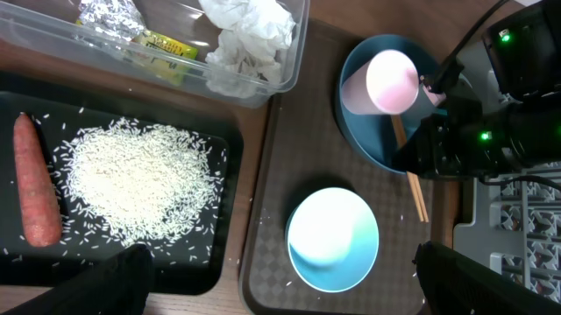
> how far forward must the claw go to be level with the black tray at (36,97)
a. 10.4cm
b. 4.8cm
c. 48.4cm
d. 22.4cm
d. 22.4cm
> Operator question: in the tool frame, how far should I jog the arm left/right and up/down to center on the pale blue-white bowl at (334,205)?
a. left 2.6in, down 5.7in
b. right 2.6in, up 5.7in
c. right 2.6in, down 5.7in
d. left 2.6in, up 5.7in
c. right 2.6in, down 5.7in
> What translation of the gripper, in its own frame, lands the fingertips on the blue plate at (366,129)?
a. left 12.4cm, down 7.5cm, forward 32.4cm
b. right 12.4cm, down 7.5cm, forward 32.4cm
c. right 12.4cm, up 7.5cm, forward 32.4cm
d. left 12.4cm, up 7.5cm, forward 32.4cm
b. right 12.4cm, down 7.5cm, forward 32.4cm
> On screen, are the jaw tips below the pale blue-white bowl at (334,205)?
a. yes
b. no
a. yes
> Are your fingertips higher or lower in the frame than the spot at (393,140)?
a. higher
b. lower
b. lower
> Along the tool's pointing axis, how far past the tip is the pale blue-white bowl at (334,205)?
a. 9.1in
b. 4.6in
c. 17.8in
a. 9.1in
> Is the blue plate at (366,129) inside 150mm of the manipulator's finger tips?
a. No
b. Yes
a. No
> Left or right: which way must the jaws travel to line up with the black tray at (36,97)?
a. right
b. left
b. left
